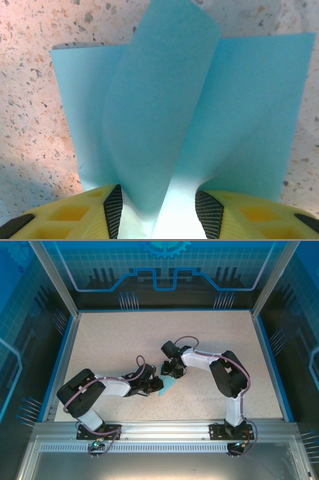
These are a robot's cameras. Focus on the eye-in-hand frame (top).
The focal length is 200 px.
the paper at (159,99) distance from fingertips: 0.046 m
